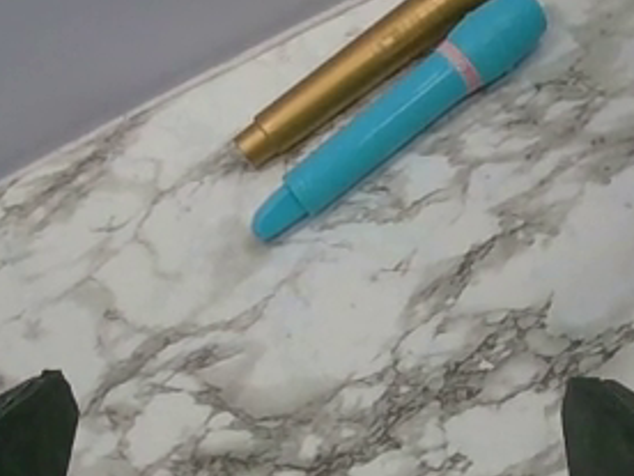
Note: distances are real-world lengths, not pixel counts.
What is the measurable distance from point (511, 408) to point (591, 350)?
0.183ft

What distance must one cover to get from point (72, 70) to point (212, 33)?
0.343 feet

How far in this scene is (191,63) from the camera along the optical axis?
694mm

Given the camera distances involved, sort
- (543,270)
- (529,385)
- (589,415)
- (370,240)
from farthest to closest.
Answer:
(370,240)
(543,270)
(529,385)
(589,415)

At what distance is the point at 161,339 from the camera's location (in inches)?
23.28

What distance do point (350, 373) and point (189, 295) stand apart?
130mm

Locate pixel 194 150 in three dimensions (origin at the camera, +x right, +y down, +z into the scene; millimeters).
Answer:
(-88, -62, 662)

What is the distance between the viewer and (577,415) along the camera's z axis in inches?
5.51

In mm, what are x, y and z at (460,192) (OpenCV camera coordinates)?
(92, -29, 575)

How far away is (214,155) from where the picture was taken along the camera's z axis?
0.655 meters

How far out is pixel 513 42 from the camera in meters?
0.581

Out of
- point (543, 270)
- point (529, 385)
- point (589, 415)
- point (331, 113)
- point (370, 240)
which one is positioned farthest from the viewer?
point (331, 113)

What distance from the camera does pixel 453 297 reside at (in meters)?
0.539

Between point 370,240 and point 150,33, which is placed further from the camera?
point 150,33

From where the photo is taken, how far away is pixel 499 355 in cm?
51.3

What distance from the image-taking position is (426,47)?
620 millimetres

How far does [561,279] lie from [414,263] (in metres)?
0.091

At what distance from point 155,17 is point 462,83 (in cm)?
22.7

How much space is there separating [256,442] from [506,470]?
0.150 metres

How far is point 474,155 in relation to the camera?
58.6 centimetres

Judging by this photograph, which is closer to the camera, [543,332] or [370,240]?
[543,332]

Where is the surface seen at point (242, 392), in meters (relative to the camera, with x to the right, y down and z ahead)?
(-0.045, 0.095, 0.553)

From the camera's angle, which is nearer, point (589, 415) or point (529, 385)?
point (589, 415)
